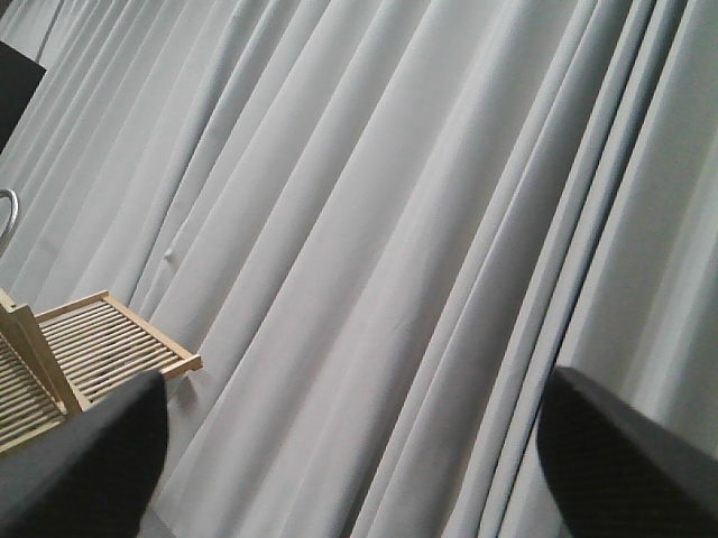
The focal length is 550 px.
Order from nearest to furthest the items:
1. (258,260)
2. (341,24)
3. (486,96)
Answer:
(486,96)
(258,260)
(341,24)

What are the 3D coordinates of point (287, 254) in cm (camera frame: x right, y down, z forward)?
(-13.8, -0.4, 100.1)

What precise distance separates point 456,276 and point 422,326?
3.52 inches

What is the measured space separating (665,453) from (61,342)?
120.7 centimetres

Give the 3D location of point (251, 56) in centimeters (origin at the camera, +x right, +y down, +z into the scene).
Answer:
(-26.2, -47.0, 129.5)

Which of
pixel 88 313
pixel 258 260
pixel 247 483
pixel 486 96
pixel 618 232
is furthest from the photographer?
pixel 88 313

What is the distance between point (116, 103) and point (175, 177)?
54.2cm

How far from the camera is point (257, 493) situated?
2.899ft

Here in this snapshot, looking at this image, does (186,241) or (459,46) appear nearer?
(459,46)

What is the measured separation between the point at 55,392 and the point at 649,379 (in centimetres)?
80.5

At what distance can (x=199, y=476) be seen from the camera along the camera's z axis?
92.0cm

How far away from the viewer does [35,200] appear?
1792 millimetres

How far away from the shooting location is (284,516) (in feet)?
2.732

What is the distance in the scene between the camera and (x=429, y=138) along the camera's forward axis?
35.84 inches

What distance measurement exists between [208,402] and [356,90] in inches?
24.43

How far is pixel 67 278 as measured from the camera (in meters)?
1.508

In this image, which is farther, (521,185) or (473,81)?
(473,81)

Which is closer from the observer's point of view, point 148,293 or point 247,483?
point 247,483

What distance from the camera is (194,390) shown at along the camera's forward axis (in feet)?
3.308

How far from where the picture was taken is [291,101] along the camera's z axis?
110.8cm

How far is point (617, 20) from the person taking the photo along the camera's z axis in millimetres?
742

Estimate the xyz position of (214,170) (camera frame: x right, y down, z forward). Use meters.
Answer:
(-0.339, -0.197, 1.257)

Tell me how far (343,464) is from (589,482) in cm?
72.5
